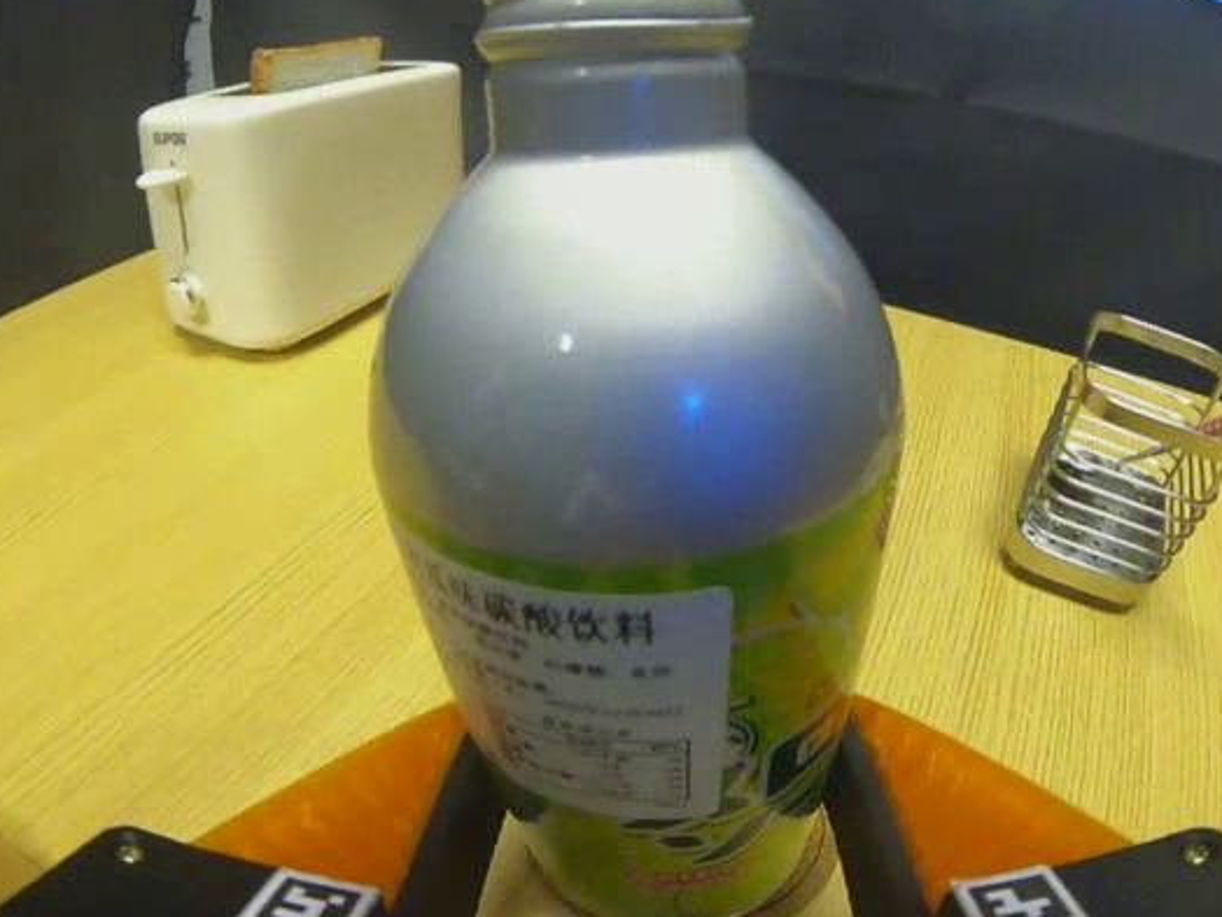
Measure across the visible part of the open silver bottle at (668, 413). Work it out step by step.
True span: about 5.8 cm
Edge pixels: (373, 359), (900, 457)
Apparent span = sqrt((900 - 373)^2 + (457 - 359)^2) = 536 px
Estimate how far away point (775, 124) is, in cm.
56.5
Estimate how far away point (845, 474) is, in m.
0.076
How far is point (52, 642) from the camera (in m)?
0.215
